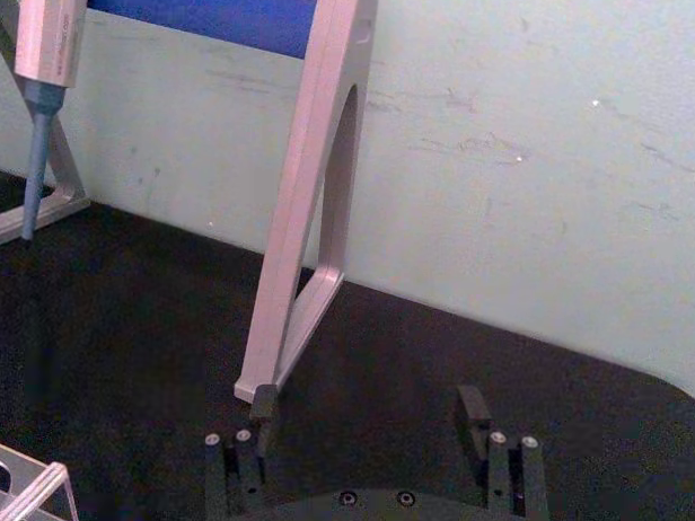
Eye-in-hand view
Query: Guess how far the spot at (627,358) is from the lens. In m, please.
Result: 0.401 m from the camera.
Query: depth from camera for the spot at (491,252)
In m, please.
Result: The camera is 0.389 m from the spot at (491,252).
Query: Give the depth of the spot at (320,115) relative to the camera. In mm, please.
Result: About 234 mm from the camera.
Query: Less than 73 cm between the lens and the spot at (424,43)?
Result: Yes.
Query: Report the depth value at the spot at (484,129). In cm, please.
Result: Depth: 34.6 cm.
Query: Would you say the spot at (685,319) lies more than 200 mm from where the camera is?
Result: Yes.
